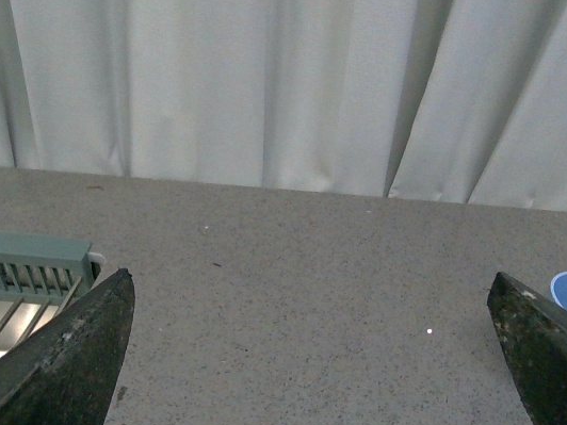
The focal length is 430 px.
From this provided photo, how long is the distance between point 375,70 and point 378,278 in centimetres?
26.2

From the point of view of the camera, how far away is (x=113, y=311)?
0.280ft

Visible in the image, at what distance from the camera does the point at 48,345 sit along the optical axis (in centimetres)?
7.0

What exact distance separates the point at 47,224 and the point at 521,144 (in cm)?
65.3

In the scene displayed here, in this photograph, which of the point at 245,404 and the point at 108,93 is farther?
the point at 108,93

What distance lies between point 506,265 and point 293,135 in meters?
0.330

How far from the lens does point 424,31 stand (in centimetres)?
53.8

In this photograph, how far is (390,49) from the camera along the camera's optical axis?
528 millimetres

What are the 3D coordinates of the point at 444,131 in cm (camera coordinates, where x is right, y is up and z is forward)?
(22.3, 11.2, 59.3)

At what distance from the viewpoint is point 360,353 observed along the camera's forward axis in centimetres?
41.8

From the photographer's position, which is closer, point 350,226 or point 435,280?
point 435,280

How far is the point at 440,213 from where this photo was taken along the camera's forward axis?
25.03 inches

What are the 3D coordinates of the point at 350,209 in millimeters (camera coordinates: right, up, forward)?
(96, 5, 624)

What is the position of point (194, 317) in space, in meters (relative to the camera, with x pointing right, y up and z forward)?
(-0.092, -0.109, 0.437)

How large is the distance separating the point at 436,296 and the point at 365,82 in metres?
0.281

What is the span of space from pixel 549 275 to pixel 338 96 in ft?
1.155

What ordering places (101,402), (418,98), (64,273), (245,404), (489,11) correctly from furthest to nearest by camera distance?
(418,98) > (489,11) > (64,273) > (245,404) > (101,402)

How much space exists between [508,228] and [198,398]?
1.615 ft

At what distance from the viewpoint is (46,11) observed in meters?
0.526

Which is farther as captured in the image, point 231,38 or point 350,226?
point 350,226

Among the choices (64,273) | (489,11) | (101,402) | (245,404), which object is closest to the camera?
(101,402)

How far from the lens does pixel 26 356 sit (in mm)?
68

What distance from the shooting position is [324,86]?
57.1 cm
